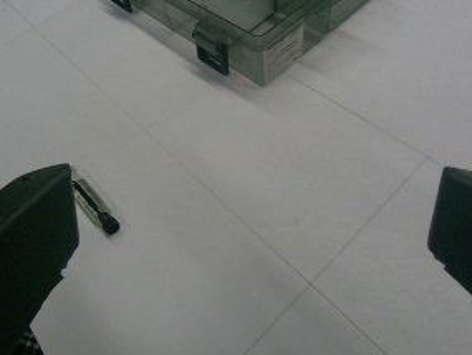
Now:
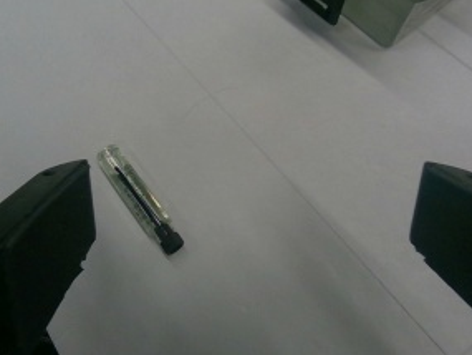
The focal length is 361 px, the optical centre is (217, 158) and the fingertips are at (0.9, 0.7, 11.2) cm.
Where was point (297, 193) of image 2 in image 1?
[203, 186]
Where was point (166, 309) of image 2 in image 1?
[106, 274]
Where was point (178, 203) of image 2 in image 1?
[118, 201]
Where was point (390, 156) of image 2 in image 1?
[267, 154]
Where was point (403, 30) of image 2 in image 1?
[267, 72]
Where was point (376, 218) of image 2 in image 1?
[258, 195]
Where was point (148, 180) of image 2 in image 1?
[96, 188]
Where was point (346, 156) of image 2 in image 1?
[237, 158]
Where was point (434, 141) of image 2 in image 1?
[296, 141]
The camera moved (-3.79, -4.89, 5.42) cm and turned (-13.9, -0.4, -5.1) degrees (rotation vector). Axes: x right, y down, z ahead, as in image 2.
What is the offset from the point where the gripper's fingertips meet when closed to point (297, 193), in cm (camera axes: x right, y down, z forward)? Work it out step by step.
Same point in image 1: (203, 186)
Lens distortion: small
Corrected for the turn = (203, 186) rotated by (13.9, 0.4, 5.1) degrees = (207, 97)
Disparity in y = 97 - 193 = -96 px
Pixels from centre = 97 - 158 = -61 px
Depth = (focal length * move down - pixels from centre * move ahead) / disparity = (361 * (-4.89) - (-61) * 5.42) / (-96) = (-1765.29 - (-330.62)) / (-96) = -1434.67 / (-96) = 14.9 cm
Right of the camera = (x - centre x) * depth / focal length = (297 - 217) * 14.9 / 361 = 3.3 cm
Down from the camera = (y - centre y) * depth / focal length = (193 - 158) * 14.9 / 361 = 1.4 cm
Offset = (right, down, depth) - fingertips = (3.3, 1.4, 14.9) - (0.9, 0.7, 11.2) = (2.4, 0.7, 3.7) cm
Would closing now pinch that exact spot? no
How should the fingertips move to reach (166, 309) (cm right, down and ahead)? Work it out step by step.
Same point in image 1: (106, 274)
Lens distortion: small
Corrected for the turn = (106, 274) rotated by (13.9, 0.4, 5.1) degrees = (108, 173)
Disparity in y = 173 - 309 = -136 px
Pixels from centre = 173 - 158 = 15 px
Depth = (focal length * move down - pixels from centre * move ahead) / disparity = (361 * (-4.89) - 15 * 5.42) / (-136) = (-1765.29 - 81.3) / (-136) = -1846.59 / (-136) = 13.6 cm
Right of the camera = (x - centre x) * depth / focal length = (166 - 217) * 13.6 / 361 = -1.9 cm
Down from the camera = (y - centre y) * depth / focal length = (309 - 158) * 13.6 / 361 = 5.7 cm
Offset = (right, down, depth) - fingertips = (-1.9, 5.7, 13.6) - (0.9, 0.7, 11.2) = (-2.8, 5.0, 2.4) cm
Would closing now pinch that exact spot? no
